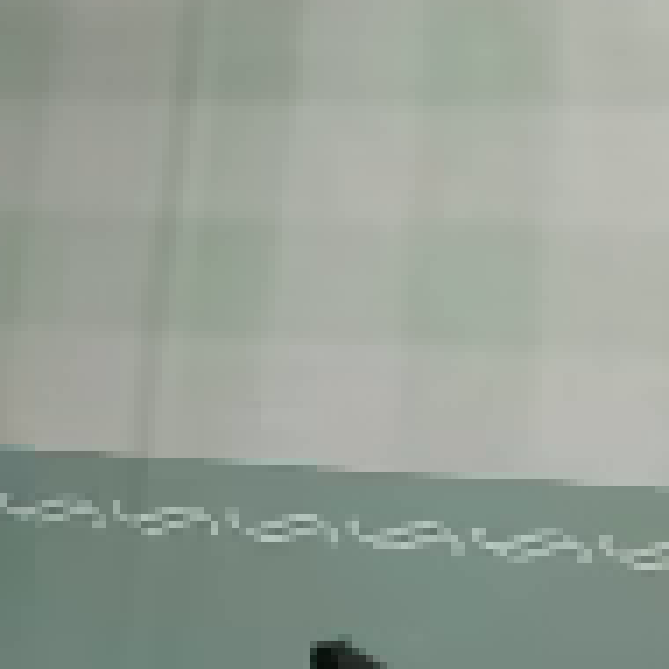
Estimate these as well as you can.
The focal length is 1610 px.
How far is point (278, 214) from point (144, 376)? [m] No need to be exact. 0.07 meters
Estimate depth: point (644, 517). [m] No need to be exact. 0.47 meters
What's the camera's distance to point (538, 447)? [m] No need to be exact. 0.48 meters
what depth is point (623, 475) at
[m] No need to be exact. 0.47 meters
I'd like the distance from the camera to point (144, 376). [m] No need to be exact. 0.49 meters
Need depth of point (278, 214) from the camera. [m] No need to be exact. 0.51 meters
